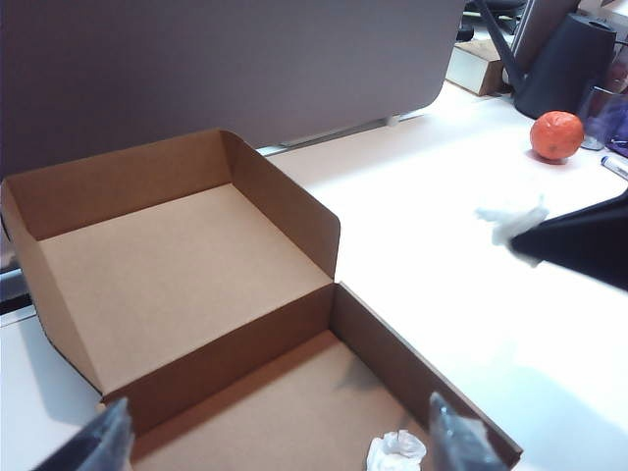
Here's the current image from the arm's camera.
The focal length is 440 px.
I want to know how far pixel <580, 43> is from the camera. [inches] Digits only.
28.7

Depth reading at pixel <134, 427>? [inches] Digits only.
12.5

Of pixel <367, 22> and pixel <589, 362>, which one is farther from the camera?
pixel <367, 22>

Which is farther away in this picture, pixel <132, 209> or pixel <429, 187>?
pixel <429, 187>

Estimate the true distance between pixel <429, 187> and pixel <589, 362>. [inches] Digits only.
11.7

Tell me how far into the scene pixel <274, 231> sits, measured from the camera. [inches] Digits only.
16.9

